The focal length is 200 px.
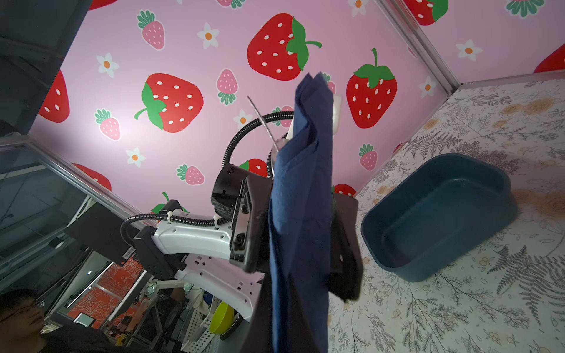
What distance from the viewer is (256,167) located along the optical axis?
70.0 cm

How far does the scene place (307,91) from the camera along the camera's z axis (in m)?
0.10

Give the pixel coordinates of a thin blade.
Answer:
(264, 122)

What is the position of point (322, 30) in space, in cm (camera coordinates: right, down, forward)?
(13.1, -40.2, 60.1)

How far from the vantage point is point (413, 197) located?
1.493 ft

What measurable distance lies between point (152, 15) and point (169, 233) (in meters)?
0.60

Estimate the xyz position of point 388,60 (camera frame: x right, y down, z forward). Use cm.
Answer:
(34.8, -33.4, 63.2)

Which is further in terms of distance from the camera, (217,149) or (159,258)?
(217,149)

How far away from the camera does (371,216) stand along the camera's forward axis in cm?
47.2

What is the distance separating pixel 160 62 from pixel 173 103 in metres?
0.11

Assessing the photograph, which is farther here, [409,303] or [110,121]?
[110,121]

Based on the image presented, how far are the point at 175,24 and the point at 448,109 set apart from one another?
83.0cm

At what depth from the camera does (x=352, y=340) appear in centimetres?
39.1

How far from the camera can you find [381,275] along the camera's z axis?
16.79 inches

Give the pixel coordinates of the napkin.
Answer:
(305, 199)

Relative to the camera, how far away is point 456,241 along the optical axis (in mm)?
311

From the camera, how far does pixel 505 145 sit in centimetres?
39.0

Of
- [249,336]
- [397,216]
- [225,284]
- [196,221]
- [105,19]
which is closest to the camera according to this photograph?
[249,336]

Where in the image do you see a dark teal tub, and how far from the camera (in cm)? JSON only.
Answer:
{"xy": [440, 214], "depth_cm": 40.6}

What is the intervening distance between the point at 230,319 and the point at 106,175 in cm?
65.1
